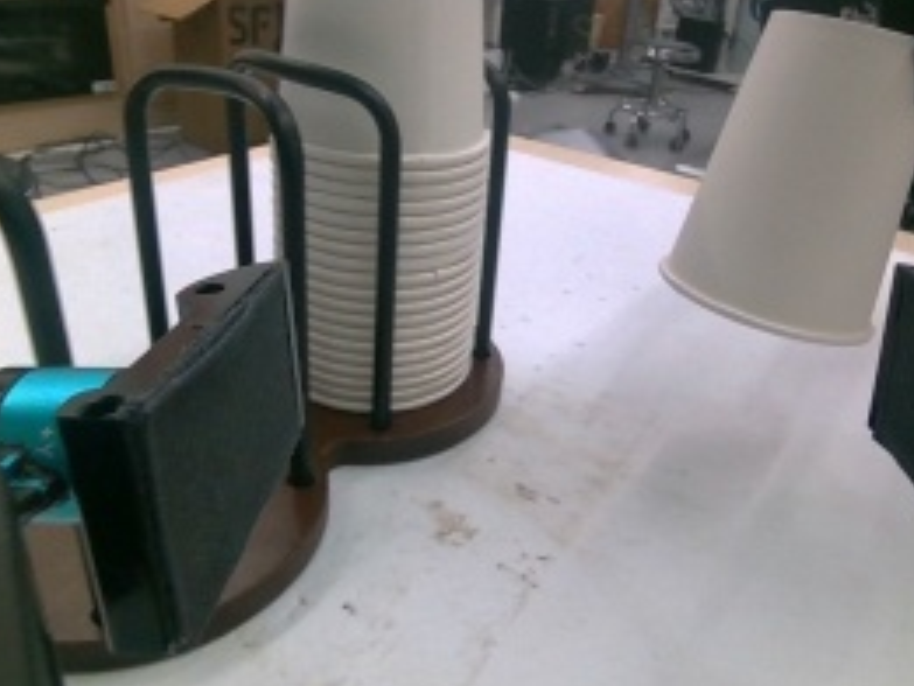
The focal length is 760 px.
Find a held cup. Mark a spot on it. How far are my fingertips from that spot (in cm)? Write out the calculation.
Where the fingertips would meet: at (583, 347), depth ≈ 11.4 cm
Held cup: at (800, 173), depth ≈ 23.5 cm
Forward = object depth − fingertip depth = 23.5 − 11.4 = 12.1 cm
Right of the fingertips ≈ 7.7 cm
Down from the fingertips ≈ -4.6 cm
Total distance = √(forward² + right² + down²) = √(12.1² + 7.7² + (-4.6)²) = 15.1 cm
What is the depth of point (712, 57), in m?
4.29
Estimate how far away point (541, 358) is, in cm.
34.6
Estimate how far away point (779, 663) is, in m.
0.21
